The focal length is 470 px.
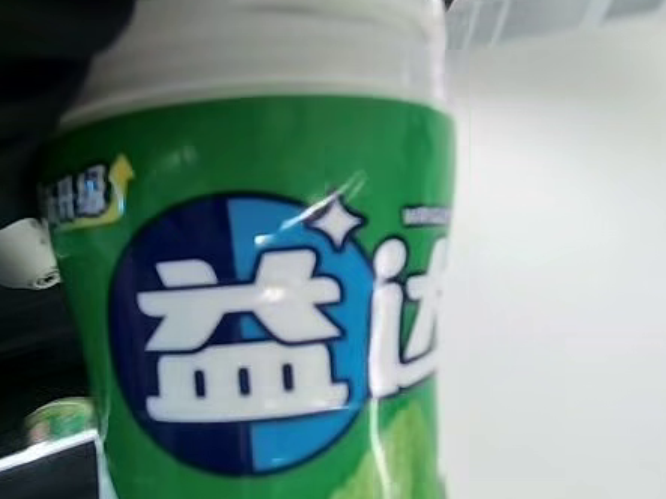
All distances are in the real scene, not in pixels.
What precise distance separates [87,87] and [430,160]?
0.134ft

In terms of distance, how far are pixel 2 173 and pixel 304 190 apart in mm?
38

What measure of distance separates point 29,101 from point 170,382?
33 millimetres

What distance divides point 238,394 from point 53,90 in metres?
0.038

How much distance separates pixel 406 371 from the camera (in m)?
0.065

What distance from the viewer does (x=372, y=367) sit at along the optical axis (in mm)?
61

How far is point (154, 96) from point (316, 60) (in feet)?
0.057

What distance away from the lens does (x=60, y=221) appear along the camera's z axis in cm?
5.3

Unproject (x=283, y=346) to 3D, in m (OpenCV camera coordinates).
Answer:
(-0.006, 0.011, 0.053)

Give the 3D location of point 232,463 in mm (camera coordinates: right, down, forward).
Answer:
(-11, 23, 50)

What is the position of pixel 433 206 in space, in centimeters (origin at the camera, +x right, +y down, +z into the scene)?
(1.2, -0.5, 6.1)

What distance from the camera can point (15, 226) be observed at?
11.0 cm

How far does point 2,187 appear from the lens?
0.055m

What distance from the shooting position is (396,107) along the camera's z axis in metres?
0.055

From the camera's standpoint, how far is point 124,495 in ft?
0.192

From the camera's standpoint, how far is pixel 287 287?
52 mm

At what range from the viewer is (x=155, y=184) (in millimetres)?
45
